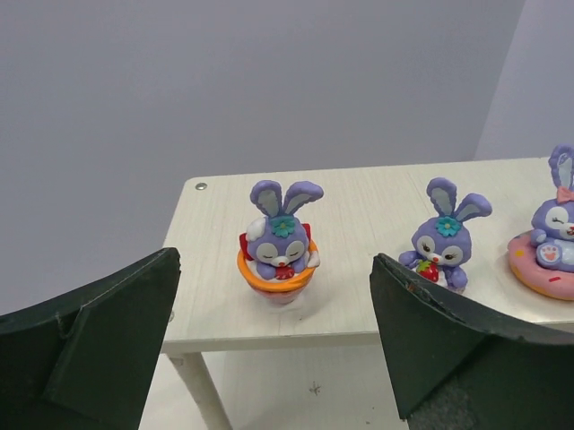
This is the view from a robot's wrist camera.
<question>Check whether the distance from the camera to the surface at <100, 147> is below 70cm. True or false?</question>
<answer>true</answer>
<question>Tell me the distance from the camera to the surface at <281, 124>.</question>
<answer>58.2cm</answer>
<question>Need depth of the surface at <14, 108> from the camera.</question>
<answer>43.1cm</answer>
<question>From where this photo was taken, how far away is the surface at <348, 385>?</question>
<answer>48.4cm</answer>
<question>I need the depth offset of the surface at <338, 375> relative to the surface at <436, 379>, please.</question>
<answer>41.1cm</answer>
